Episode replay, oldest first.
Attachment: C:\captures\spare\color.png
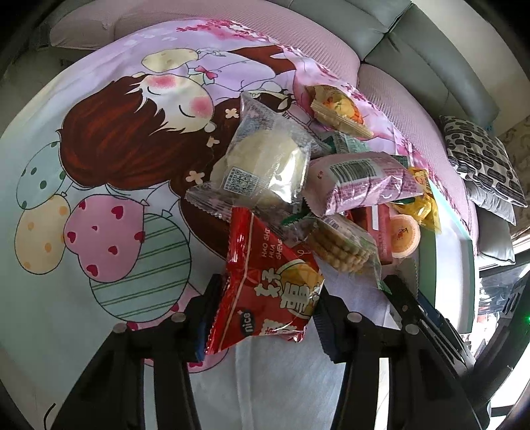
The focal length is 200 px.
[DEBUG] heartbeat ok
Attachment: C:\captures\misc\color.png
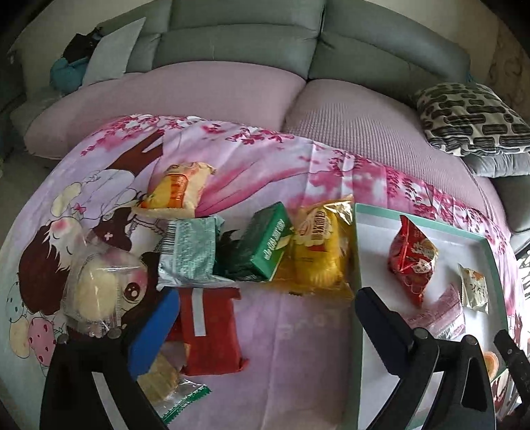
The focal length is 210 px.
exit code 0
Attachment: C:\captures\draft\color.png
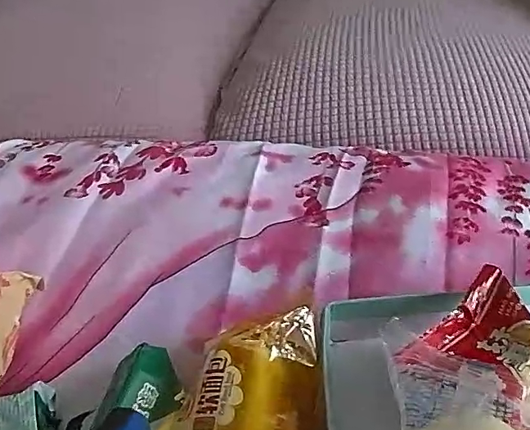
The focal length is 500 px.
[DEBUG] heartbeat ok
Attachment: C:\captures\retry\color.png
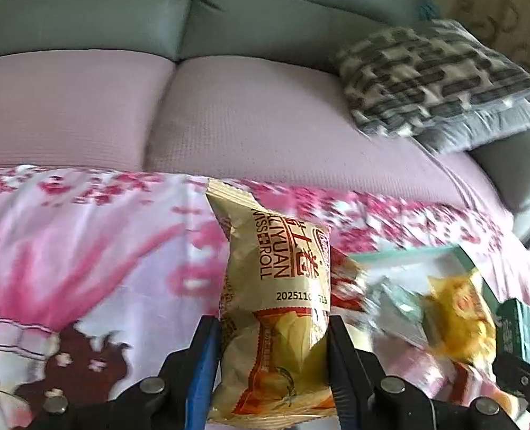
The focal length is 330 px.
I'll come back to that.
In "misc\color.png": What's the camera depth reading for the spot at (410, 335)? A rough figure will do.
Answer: 58 millimetres.
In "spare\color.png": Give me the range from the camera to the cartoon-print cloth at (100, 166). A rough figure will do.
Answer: 107 millimetres.
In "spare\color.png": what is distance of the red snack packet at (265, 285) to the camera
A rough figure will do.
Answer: 92 millimetres.
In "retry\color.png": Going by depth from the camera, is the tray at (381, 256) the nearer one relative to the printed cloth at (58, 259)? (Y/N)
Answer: N.
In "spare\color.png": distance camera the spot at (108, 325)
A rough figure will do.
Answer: 87 millimetres.
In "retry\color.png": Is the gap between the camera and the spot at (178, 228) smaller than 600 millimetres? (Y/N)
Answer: Y.
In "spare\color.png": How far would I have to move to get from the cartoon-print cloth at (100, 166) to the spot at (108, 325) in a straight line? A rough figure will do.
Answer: 110 millimetres.
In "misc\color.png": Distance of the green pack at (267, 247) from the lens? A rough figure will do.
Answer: 161 millimetres.
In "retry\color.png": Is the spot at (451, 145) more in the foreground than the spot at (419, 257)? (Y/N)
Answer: N.
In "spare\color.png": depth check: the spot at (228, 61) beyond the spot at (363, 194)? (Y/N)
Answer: Y.
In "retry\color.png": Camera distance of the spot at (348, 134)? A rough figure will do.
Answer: 548 millimetres.
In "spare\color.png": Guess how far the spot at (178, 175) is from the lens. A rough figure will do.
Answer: 132 millimetres.
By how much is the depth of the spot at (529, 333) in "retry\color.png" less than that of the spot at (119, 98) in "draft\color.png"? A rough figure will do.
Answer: 296 millimetres.
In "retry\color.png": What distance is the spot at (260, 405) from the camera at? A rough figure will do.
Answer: 97 millimetres.
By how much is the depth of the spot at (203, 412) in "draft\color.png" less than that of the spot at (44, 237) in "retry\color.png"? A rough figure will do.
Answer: 94 millimetres.
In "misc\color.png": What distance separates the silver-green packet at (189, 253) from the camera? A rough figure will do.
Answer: 165 millimetres.
